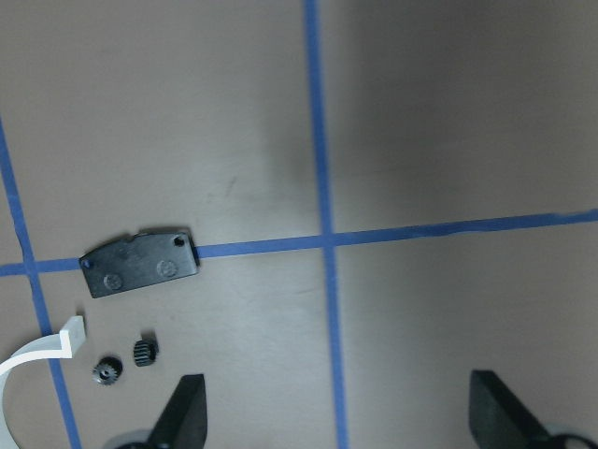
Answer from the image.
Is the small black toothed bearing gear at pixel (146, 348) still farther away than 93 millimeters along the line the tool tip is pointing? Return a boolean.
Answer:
true
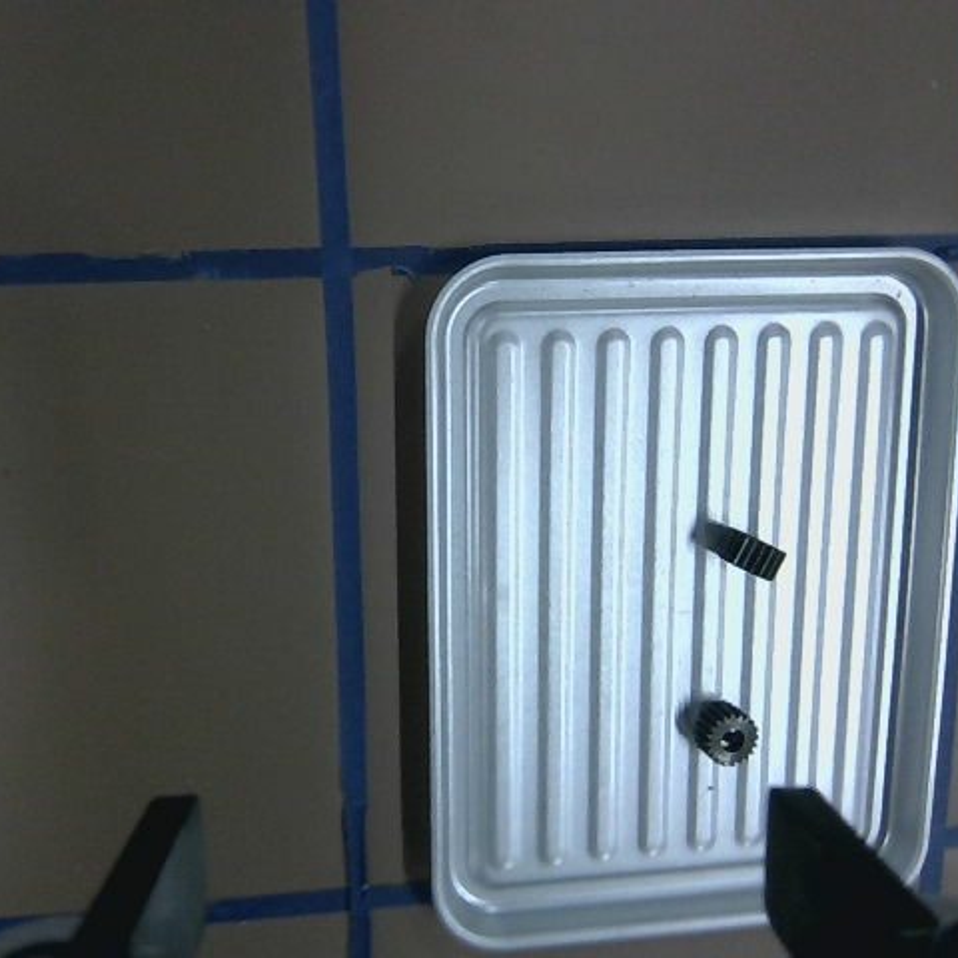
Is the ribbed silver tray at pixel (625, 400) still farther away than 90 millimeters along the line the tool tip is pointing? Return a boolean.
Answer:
true
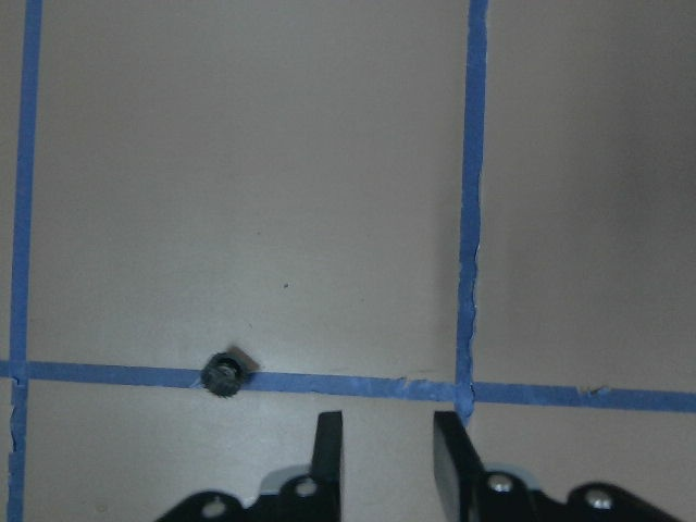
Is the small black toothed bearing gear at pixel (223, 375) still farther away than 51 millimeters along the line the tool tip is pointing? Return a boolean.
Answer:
true
